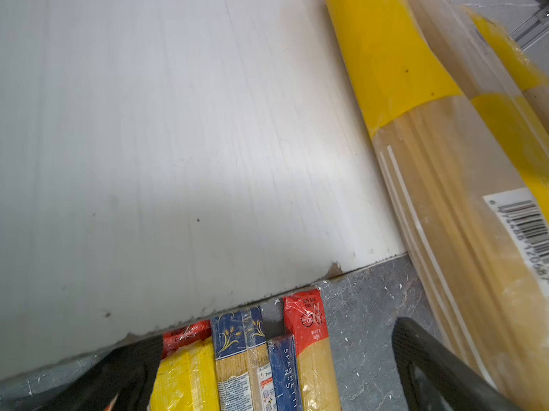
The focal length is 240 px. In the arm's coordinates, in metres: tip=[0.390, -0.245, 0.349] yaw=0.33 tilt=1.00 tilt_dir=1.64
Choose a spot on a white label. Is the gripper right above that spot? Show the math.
White label: at (233, 389)
Going straight down, the gripper lands at: (198, 336)
Error right in the image ≈ 0.047 m
Error up in the image ≈ -0.056 m
Image right, in the arm's axes = (cos(yaw), sin(yaw)) = (cos(0.33), sin(0.33)) = (0.946, 0.324)
Image up, in the arm's axes = (-sin(yaw), cos(yaw)) = (-0.324, 0.946)
Move = error right · image right + error up · image up = 0.047 · (0.946, 0.324) + (-0.056) · (-0.324, 0.946) = (0.063, -0.038) m
New position = tip + move = (0.390, -0.245) + (0.063, -0.038) = (0.453, -0.283) m
Distance to move = √(0.063² + (-0.038)²) = 0.074 m
Lined up (within 0.02 m)? 0.074 ≥ 0.02, so no
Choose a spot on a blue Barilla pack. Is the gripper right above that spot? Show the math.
Blue Barilla pack: at (280, 344)
Going straight down, the gripper lands at: (198, 336)
Error right in the image ≈ 0.124 m
Error up in the image ≈ -0.013 m
Image right, in the arm's axes = (cos(yaw), sin(yaw)) = (cos(0.33), sin(0.33)) = (0.946, 0.324)
Image up, in the arm's axes = (-sin(yaw), cos(yaw)) = (-0.324, 0.946)
Move = error right · image right + error up · image up = 0.124 · (0.946, 0.324) + (-0.013) · (-0.324, 0.946) = (0.122, 0.028) m
New position = tip + move = (0.390, -0.245) + (0.122, 0.028) = (0.512, -0.217) m
Distance to move = √(0.122² + 0.028²) = 0.125 m
Lined up (within 0.02 m)? 0.125 ≥ 0.02, so no
